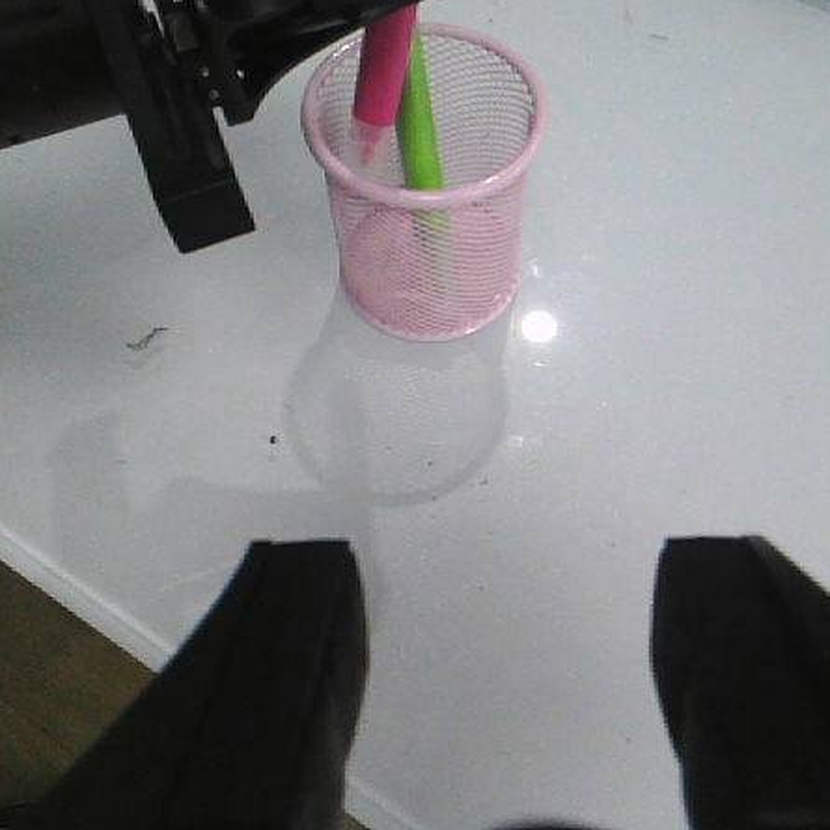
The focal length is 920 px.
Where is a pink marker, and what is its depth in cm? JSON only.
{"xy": [387, 36], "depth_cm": 28.3}
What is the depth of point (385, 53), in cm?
29.0
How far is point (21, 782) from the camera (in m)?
1.03
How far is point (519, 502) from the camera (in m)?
0.36
